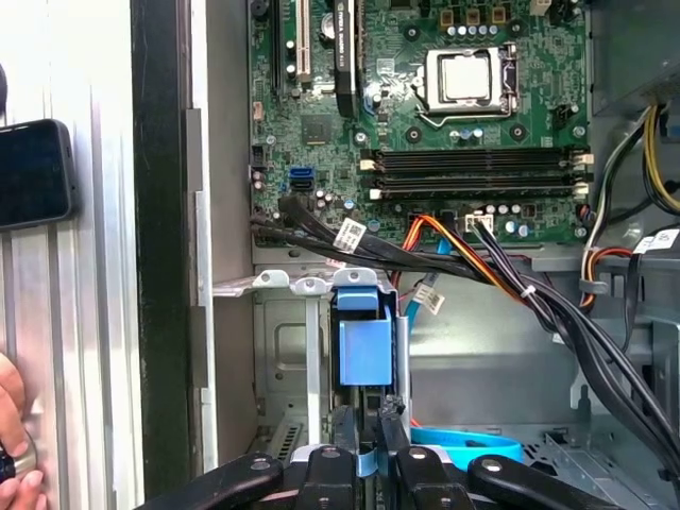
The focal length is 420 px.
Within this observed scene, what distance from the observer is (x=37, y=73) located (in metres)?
0.338

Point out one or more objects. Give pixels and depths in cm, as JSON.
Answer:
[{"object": "drive cage", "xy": [281, 351], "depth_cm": 32.9}, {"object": "disk", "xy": [369, 357], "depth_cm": 17.2}]

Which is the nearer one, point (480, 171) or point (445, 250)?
point (445, 250)

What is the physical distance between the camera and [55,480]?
0.342 m

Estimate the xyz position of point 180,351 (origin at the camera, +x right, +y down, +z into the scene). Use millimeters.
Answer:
(-60, 34, 157)

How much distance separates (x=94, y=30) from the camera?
0.335 metres

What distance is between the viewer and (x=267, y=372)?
1.079ft

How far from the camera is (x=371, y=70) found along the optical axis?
31.0 centimetres

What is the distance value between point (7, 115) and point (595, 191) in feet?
1.530

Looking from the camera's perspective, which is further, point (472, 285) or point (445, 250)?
point (472, 285)

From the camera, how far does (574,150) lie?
0.290 meters

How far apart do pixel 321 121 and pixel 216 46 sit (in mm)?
94

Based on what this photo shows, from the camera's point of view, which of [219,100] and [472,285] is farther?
[472,285]

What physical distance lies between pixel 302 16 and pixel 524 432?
352mm

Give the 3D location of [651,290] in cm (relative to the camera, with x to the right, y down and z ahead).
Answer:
(17.9, 1.8, 23.8)

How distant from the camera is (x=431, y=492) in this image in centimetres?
8.8

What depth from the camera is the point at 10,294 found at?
34.2 centimetres

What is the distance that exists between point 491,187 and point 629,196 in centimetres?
11.1
